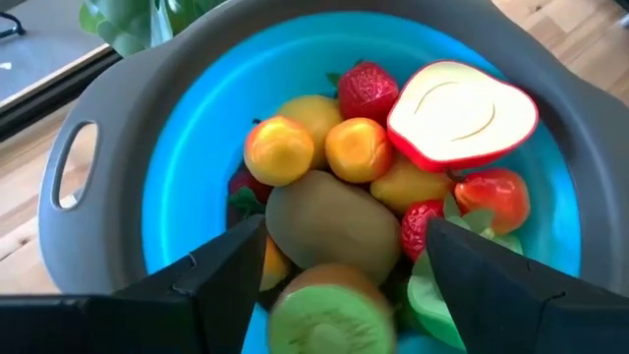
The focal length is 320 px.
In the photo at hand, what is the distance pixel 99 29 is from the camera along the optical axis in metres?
0.190

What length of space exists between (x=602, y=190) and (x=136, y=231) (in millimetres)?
183

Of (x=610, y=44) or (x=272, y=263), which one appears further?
(x=610, y=44)

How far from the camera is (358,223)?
14.6cm

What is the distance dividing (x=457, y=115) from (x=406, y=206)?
0.153 ft

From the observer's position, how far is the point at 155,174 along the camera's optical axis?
0.132m

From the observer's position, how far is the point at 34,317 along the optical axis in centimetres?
3.5

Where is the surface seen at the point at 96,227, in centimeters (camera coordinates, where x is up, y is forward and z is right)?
(-1.7, 11.2, -7.8)

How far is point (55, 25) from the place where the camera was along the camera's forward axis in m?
1.335

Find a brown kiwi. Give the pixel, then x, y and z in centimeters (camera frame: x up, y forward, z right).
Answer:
(334, 221), at (-1.9, 14.6, 0.8)

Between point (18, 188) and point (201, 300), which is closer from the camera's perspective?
point (201, 300)

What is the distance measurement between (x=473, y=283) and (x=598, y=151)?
9.8cm

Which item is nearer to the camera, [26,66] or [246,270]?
[246,270]

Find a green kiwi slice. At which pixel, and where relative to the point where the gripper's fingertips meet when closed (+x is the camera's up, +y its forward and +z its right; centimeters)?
(329,310), offset (-3.0, 0.9, -0.5)

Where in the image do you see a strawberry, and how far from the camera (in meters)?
(369, 89), 0.154 meters

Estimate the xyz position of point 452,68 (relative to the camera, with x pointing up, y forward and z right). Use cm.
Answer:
(5.1, 14.6, 6.3)

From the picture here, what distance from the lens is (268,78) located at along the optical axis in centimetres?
16.5

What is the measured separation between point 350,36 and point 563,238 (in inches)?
5.33

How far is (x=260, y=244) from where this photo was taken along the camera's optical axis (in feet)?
0.327

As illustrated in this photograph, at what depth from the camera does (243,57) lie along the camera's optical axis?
15.2 cm
